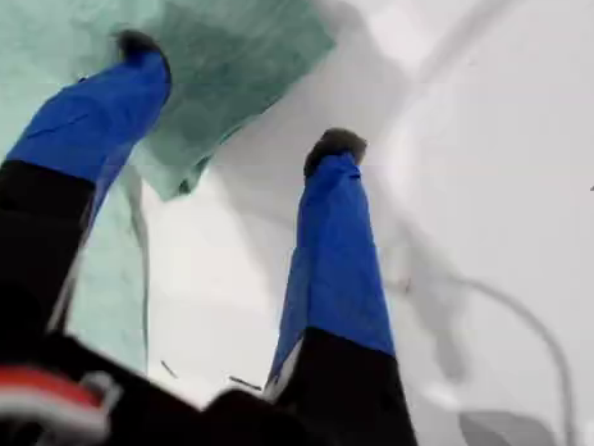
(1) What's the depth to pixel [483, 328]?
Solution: Depth: 236 millimetres.
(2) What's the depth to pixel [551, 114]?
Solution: Depth: 191 millimetres.
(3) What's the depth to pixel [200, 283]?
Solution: Depth: 280 millimetres.
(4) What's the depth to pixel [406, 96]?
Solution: Depth: 205 millimetres.
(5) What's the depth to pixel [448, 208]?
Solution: Depth: 219 millimetres.
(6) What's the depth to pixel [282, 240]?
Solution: Depth: 255 millimetres.
